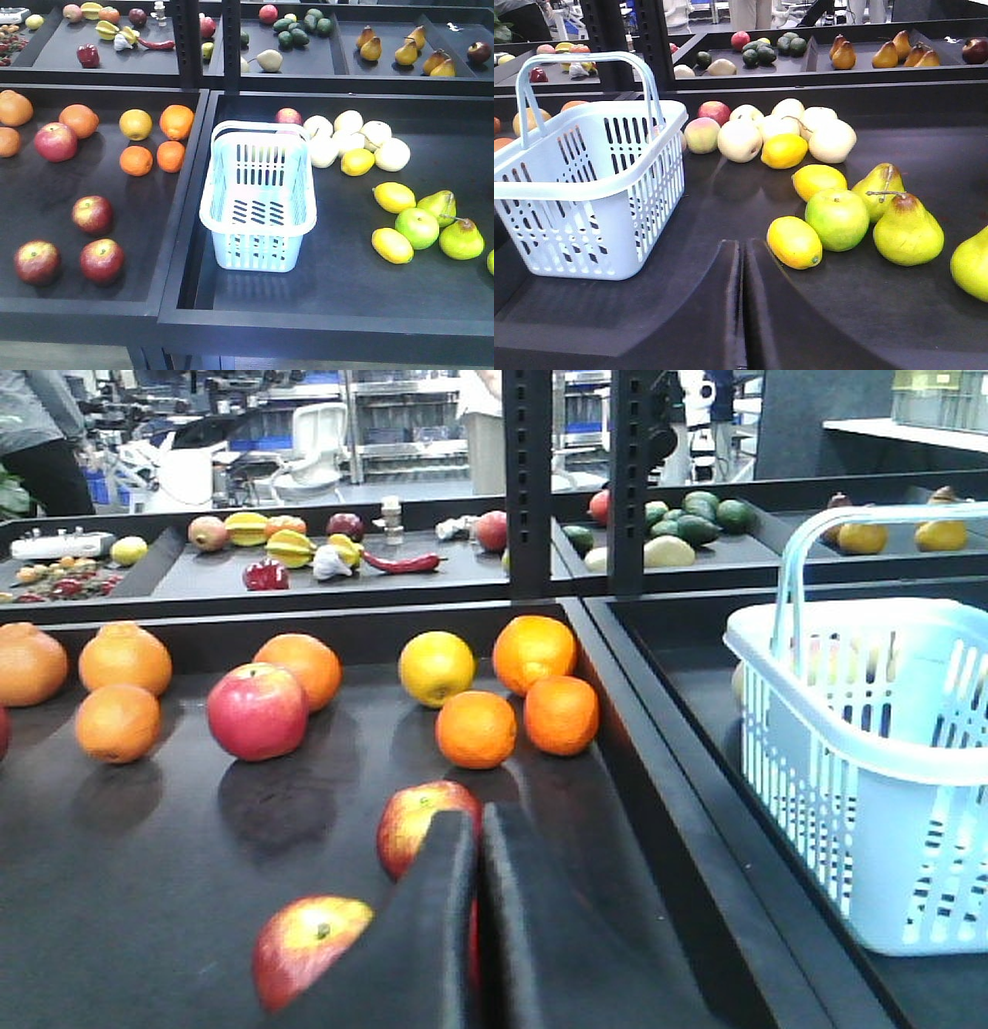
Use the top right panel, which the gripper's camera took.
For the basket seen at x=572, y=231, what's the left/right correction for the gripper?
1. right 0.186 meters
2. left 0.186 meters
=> 2. left 0.186 meters
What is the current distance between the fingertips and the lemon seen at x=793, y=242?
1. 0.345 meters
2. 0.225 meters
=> 1. 0.345 meters
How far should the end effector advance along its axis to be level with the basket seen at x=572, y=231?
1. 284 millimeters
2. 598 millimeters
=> 1. 284 millimeters
